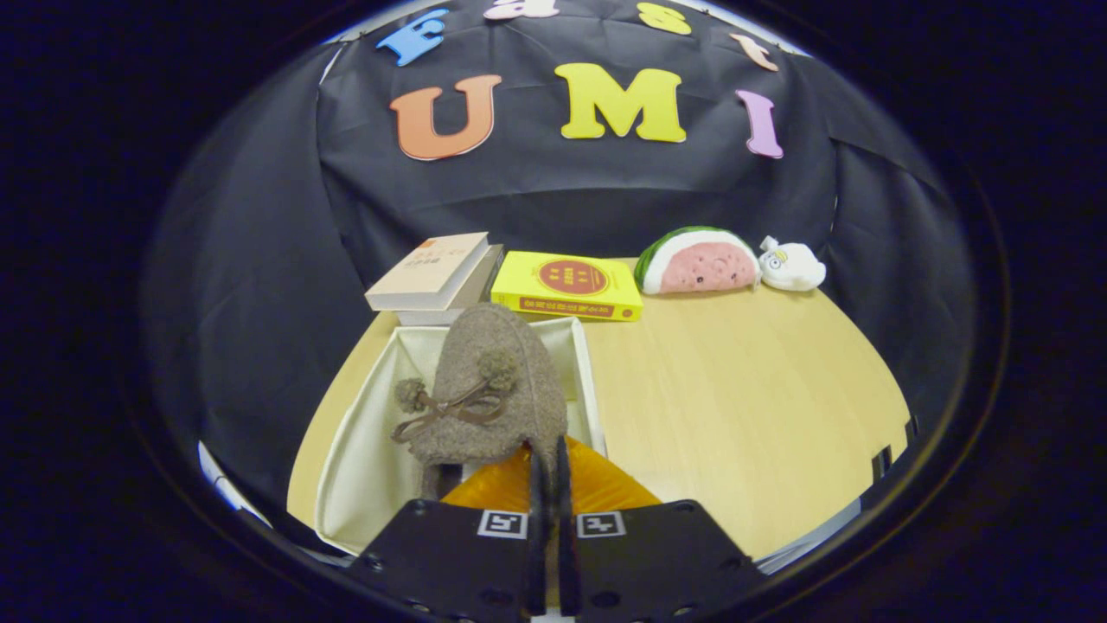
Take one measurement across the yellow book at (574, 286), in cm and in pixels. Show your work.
Actual span ≈ 26.6 cm
Endpoints: (496, 278), (638, 293)
Apparent span = sqrt((638 - 496)^2 + (293 - 278)^2) = 143 px
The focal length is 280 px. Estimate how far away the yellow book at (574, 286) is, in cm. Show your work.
Distance from the camera = focal length * actual span / apparent span = 280 * 26.6 / 143 = 52.1 cm
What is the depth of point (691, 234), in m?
0.518
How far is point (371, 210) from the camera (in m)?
0.685
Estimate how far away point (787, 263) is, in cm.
51.2
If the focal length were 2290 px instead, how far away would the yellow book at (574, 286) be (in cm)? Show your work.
Distance from the camera = focal length * actual span / apparent span = 2290 * 26.6 / 143 = 426.0 cm
